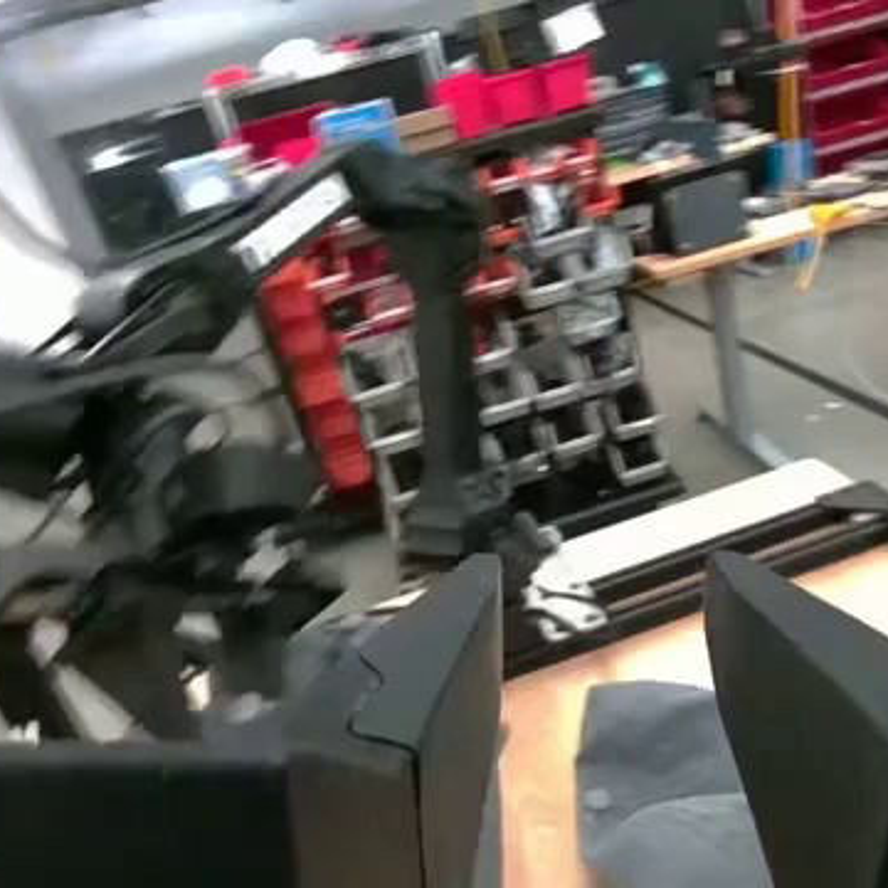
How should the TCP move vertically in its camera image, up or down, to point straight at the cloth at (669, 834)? Down
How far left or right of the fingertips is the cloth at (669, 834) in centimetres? 7.3 centimeters right
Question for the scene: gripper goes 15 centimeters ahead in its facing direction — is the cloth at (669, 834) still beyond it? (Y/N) Y
